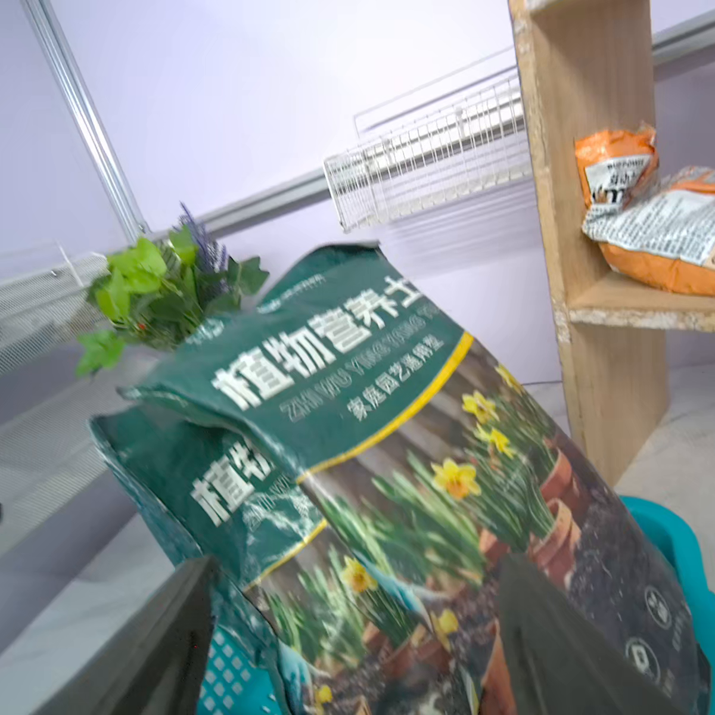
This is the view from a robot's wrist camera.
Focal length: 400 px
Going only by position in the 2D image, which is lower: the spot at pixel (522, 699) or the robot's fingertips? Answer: The spot at pixel (522, 699) is lower in the 2D image.
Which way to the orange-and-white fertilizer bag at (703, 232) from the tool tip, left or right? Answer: Hmm, right.
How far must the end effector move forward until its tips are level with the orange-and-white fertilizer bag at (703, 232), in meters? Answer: 0.217 m.
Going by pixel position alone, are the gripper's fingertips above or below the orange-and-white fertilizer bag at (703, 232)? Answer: In the image, the gripper's fingertips are below the orange-and-white fertilizer bag at (703, 232).
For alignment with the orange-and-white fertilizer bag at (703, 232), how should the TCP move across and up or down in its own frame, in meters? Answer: You'd move 0.239 m right and 0.033 m up.
